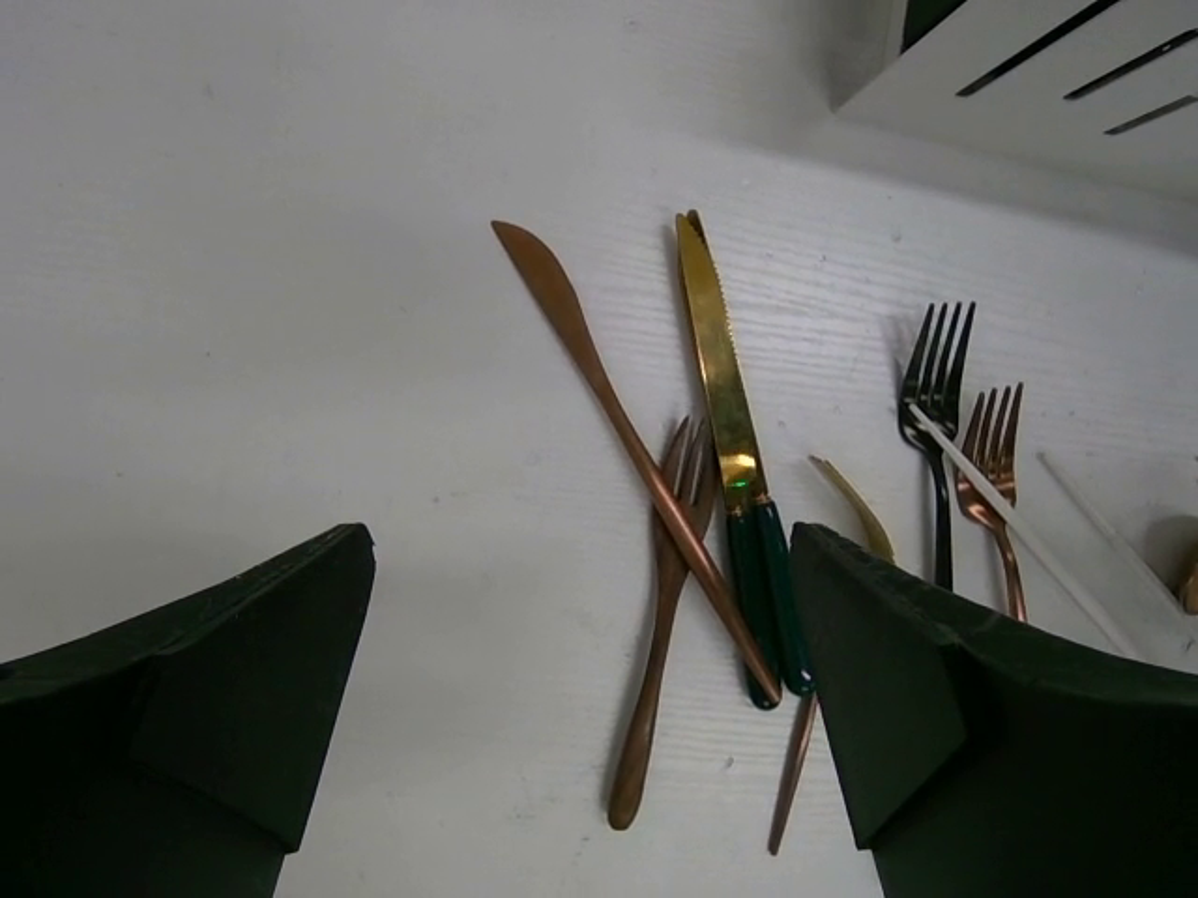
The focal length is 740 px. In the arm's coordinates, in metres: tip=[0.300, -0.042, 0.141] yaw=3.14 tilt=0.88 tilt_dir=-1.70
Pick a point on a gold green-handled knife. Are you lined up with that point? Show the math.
Gold green-handled knife: at (759, 552)
Spot straight below the gripper: (535, 496)
Error right in the picture ~ 0.087 m
Error up in the picture ~ -0.023 m
Picture right, in the arm's axes = (cos(yaw), sin(yaw)) = (cos(3.14), sin(3.14)) = (-1.000, 0.002)
Picture up, in the arm's axes = (-sin(yaw), cos(yaw)) = (-0.002, -1.000)
Move = error right * picture right + error up * picture up = 0.087 * (-1.000, 0.002) + (-0.023) * (-0.002, -1.000) = (-0.087, 0.023) m
Goal = tip + move = (0.300, -0.042) + (-0.087, 0.023) = (0.213, -0.019) m
Length of the move = sqrt((-0.087)**2 + 0.023**2) = 0.090 m
Lined up (within 0.02 m)? 0.090 >= 0.02, so no
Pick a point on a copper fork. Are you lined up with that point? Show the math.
Copper fork: at (987, 448)
Spot straight below the gripper: (535, 496)
Error right in the picture ~ 0.188 m
Error up in the picture ~ 0.017 m
Picture right, in the arm's axes = (cos(yaw), sin(yaw)) = (cos(3.14), sin(3.14)) = (-1.000, 0.002)
Picture up, in the arm's axes = (-sin(yaw), cos(yaw)) = (-0.002, -1.000)
Move = error right * picture right + error up * picture up = 0.188 * (-1.000, 0.002) + 0.017 * (-0.002, -1.000) = (-0.188, -0.017) m
Goal = tip + move = (0.300, -0.042) + (-0.188, -0.017) = (0.112, -0.059) m
Length of the move = sqrt((-0.188)**2 + (-0.017)**2) = 0.189 m
Lined up (within 0.02 m)? 0.189 >= 0.02, so no
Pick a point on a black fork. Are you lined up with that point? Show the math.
Black fork: at (933, 375)
Spot straight below the gripper: (535, 496)
Error right in the picture ~ 0.163 m
Error up in the picture ~ 0.048 m
Picture right, in the arm's axes = (cos(yaw), sin(yaw)) = (cos(3.14), sin(3.14)) = (-1.000, 0.002)
Picture up, in the arm's axes = (-sin(yaw), cos(yaw)) = (-0.002, -1.000)
Move = error right * picture right + error up * picture up = 0.163 * (-1.000, 0.002) + 0.048 * (-0.002, -1.000) = (-0.163, -0.048) m
Goal = tip + move = (0.300, -0.042) + (-0.163, -0.048) = (0.137, -0.090) m
Length of the move = sqrt((-0.163)**2 + (-0.048)**2) = 0.170 m
Lined up (within 0.02 m)? 0.170 >= 0.02, so no
